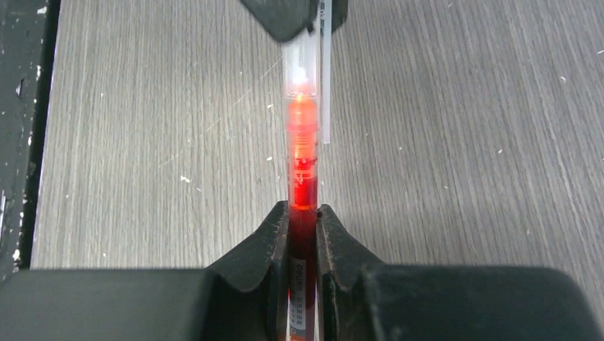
**What's the distance from my viewpoint to point (106, 57)?**
about 268mm

**depth of point (591, 210)**
about 175mm

**How far does point (441, 111) lie from the point of view of this shot?**
about 202mm

**Tell me which of point (570, 59) and point (259, 38) sits nearer to the lens.**
point (570, 59)

**Give me the range from the camera to point (368, 105).**
about 213mm

**At what distance from the camera does point (386, 18) appear?**
about 223mm

